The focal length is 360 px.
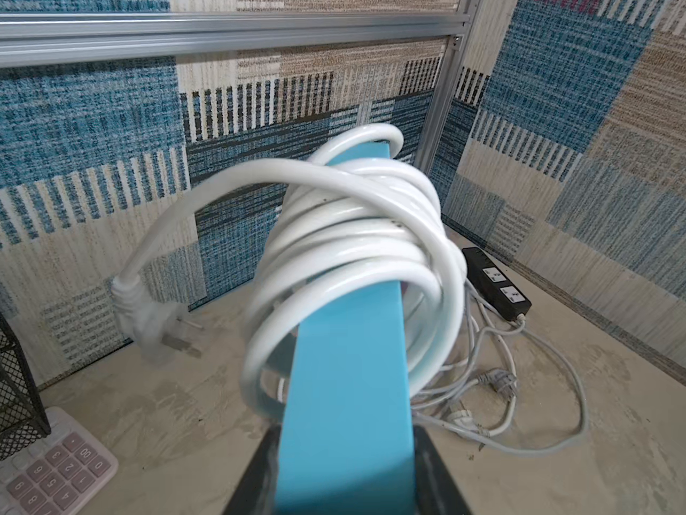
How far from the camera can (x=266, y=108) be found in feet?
1.596

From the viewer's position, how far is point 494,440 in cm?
49.6

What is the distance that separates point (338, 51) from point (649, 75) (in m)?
0.475

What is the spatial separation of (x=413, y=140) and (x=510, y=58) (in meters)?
0.244

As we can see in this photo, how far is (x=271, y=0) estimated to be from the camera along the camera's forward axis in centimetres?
40.5

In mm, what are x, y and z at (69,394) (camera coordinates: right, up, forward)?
(-339, -158, 458)

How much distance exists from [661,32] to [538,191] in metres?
0.288

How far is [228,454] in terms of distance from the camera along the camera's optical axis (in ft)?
1.430

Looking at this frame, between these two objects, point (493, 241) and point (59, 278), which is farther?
point (493, 241)

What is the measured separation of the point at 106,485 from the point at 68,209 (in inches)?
10.86

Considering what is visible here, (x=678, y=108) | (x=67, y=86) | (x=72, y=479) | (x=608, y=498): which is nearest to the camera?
(x=67, y=86)

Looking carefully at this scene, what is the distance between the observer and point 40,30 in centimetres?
25.1

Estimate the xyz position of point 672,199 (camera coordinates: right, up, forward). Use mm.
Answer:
(530, 88, 567)

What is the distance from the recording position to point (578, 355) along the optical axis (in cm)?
62.1

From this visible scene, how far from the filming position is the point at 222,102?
1.423 ft

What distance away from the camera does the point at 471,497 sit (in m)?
0.444

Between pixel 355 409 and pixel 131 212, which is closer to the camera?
pixel 355 409

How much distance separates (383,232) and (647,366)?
0.750m

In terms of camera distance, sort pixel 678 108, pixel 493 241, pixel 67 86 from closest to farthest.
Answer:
pixel 67 86 < pixel 678 108 < pixel 493 241

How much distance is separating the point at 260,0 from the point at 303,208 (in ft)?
1.254

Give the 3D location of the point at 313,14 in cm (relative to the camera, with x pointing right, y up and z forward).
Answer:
(-3.7, 28.7, 43.7)

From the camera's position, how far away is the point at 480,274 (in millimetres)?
686

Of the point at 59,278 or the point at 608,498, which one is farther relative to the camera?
the point at 608,498
